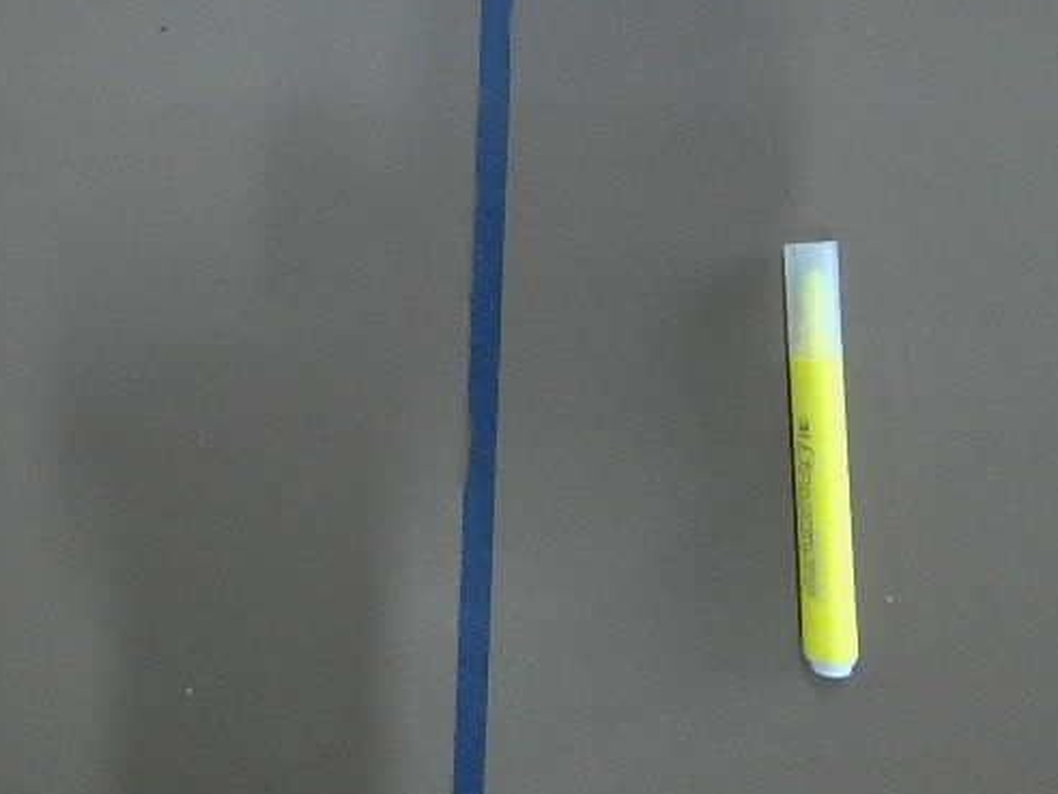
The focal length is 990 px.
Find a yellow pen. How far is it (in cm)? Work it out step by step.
Location: (811, 261)
Edges: (810, 244), (831, 676)
Apparent span = sqrt((831 - 810)^2 + (676 - 244)^2) = 433 px
Actual span: about 13.3 cm
Depth = focal length * actual span / apparent span = 990 * 13.3 / 433 = 30.4 cm
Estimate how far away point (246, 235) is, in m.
0.33
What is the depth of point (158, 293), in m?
0.33
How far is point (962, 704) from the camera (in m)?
0.31
